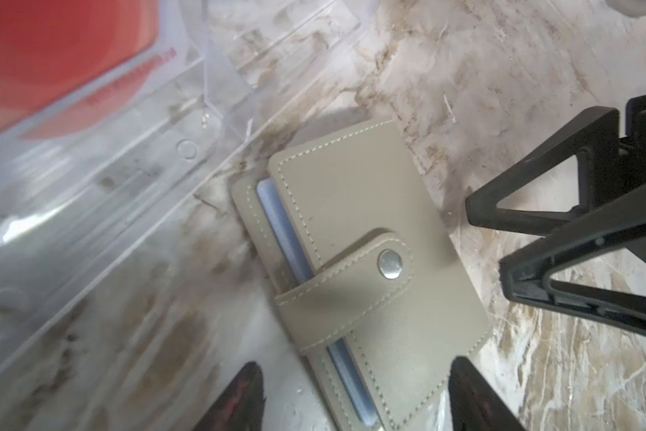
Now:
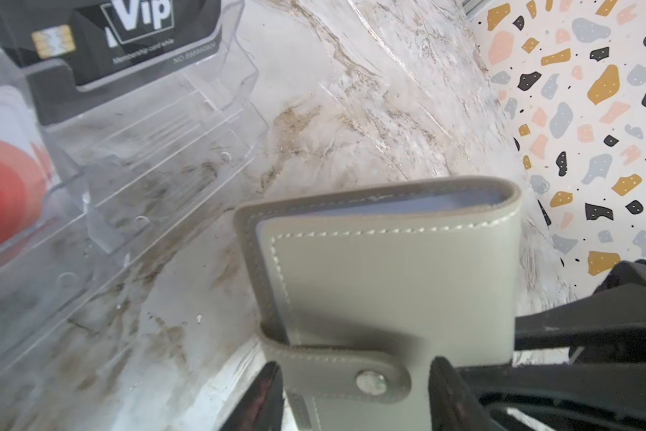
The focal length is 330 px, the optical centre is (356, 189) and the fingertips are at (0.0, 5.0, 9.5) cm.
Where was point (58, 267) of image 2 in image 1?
[178, 134]
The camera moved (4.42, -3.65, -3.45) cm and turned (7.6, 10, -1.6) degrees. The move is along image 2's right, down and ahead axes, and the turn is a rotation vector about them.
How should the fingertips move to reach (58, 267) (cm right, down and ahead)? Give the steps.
In image 1: (178, 134)
Lens distortion: small, but non-square pixels can throw off triangulation
Estimated depth ≈ 14.3 cm
Right of the camera ≈ -12.9 cm
Down from the camera ≈ 3.1 cm
From the fingertips = (right, down, depth) - fingertips = (-12.9, 3.1, 14.3) - (0.0, 5.0, 9.5) = (-12.9, -1.9, 4.8) cm
Between the fingers? no
